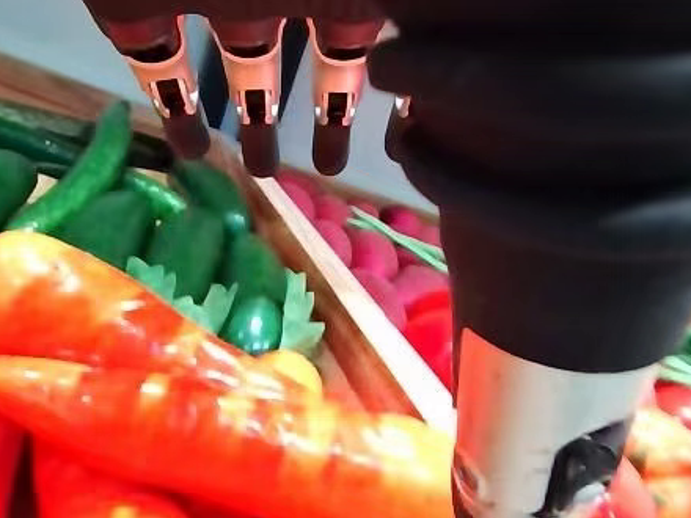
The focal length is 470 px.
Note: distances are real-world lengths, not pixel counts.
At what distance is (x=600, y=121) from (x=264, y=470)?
4.20 inches

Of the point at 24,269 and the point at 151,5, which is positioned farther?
the point at 24,269

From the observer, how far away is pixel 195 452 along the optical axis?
11.5 cm

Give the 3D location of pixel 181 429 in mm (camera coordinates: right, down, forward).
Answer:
(-41, 43, 115)

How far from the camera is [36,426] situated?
112 millimetres

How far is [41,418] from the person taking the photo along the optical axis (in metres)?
0.111

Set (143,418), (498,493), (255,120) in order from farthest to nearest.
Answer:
(255,120)
(143,418)
(498,493)

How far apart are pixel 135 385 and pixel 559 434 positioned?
0.099 m

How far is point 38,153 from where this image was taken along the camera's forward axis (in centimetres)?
37.3

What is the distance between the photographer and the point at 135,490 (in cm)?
11.6

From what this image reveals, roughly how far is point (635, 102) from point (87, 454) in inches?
5.05

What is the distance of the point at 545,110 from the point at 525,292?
0.082 feet

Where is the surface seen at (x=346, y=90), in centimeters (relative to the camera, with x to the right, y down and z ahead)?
(0.0, -5.6, 16.2)

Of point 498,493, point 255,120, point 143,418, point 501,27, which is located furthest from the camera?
point 255,120

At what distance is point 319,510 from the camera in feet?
0.395

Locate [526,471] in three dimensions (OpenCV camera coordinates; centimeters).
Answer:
(2.9, 3.4, 7.7)

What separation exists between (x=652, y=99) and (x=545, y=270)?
0.022 m

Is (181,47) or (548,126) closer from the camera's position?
(548,126)

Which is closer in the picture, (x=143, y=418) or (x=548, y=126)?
(x=548, y=126)

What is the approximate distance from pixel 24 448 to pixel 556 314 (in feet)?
0.477

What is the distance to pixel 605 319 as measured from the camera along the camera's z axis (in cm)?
6.4

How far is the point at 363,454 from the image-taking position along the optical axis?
126 mm

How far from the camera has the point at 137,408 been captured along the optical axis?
0.115 m
